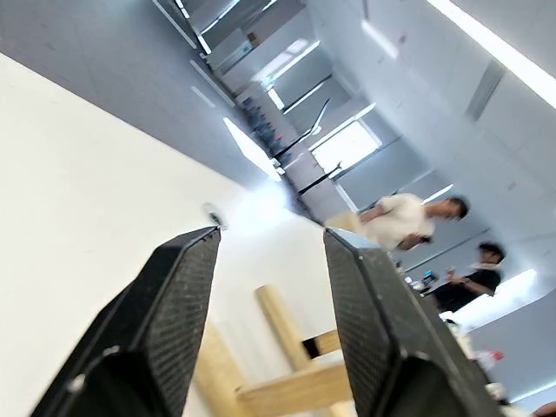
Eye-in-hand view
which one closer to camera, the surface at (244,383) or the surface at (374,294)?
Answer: surface at (374,294)
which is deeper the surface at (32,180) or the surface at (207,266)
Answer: surface at (32,180)
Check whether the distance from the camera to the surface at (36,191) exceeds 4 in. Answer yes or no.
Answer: yes
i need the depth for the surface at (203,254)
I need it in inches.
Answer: 3
